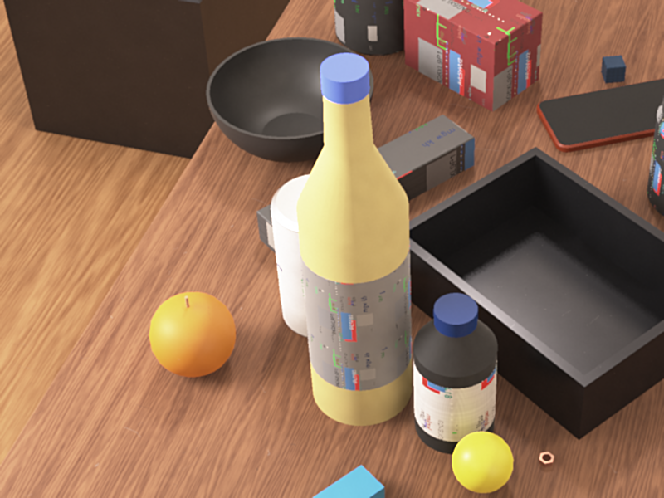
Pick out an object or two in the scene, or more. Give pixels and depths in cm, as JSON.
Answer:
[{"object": "bowl", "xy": [274, 98], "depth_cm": 134.1}, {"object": "bin", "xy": [551, 285], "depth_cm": 115.5}]

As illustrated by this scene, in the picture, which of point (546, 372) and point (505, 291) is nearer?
point (546, 372)

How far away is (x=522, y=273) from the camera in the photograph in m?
1.167

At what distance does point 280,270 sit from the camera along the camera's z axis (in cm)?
109.7

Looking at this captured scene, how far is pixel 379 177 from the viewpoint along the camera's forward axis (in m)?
0.929

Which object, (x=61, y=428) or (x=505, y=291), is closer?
(x=61, y=428)

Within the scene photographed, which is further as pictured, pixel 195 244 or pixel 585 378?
pixel 195 244

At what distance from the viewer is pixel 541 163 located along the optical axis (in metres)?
1.187

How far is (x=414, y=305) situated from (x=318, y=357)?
0.145m

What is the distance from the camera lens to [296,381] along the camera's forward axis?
3.604 ft

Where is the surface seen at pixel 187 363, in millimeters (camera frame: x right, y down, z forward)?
(-109, 86, 1072)

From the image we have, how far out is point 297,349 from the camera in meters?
1.122

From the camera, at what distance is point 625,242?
114.5 centimetres

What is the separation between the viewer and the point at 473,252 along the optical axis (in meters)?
1.187

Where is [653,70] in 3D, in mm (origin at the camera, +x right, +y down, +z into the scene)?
(307, -170, 1360)

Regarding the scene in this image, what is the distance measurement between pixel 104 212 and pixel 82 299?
22.6cm

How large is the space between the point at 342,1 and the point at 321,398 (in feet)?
1.519

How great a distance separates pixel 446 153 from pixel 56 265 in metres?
1.469
